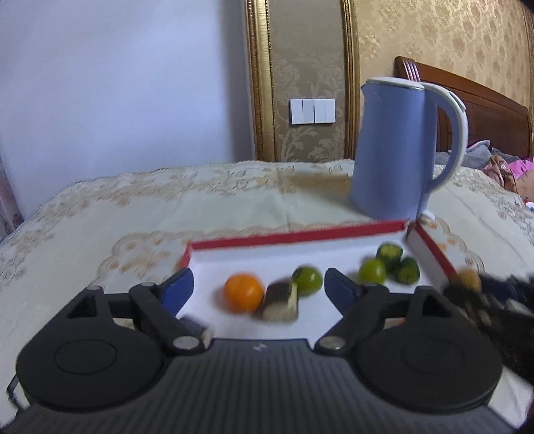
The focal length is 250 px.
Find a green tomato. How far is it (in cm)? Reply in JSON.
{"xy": [308, 277], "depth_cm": 25.1}
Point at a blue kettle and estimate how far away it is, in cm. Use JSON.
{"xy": [393, 184], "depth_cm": 34.9}
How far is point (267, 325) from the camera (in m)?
0.235
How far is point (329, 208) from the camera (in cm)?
43.0
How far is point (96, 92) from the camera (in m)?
0.725
